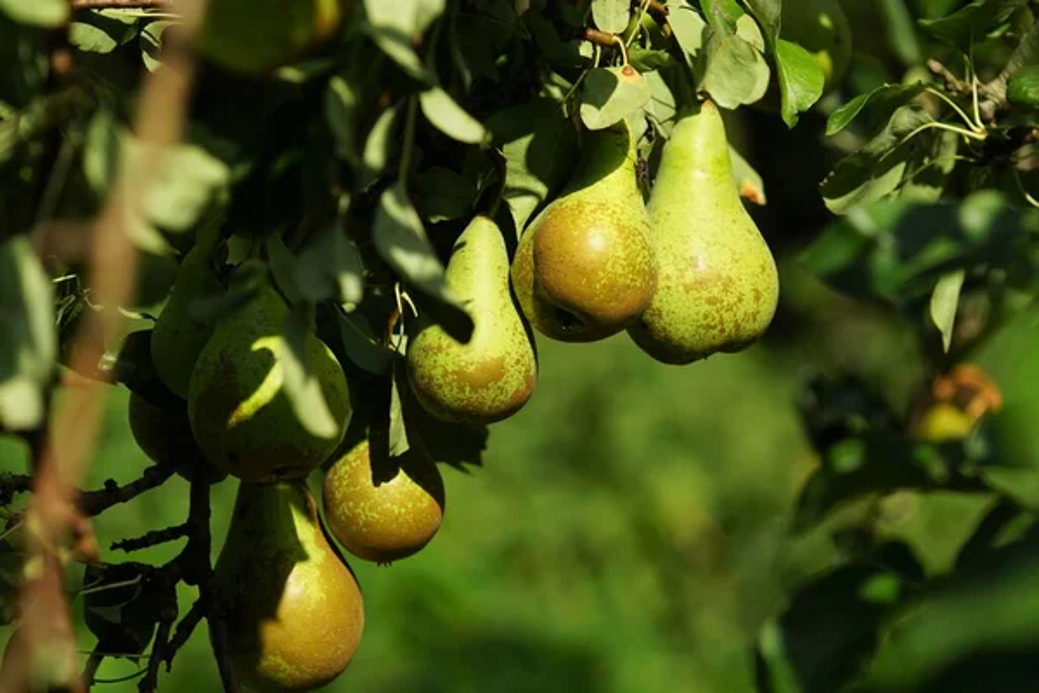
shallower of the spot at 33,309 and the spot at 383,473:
spot at 33,309
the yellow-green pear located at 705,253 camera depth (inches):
37.0
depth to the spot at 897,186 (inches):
41.5
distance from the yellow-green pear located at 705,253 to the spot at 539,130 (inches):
3.5
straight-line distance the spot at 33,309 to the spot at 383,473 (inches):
10.4
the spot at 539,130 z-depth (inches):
36.4
